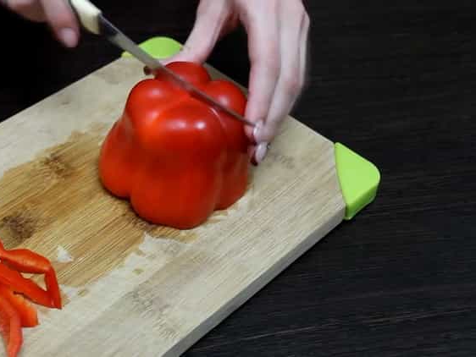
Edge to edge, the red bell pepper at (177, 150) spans 3 in.
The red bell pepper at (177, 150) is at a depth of 27 in.
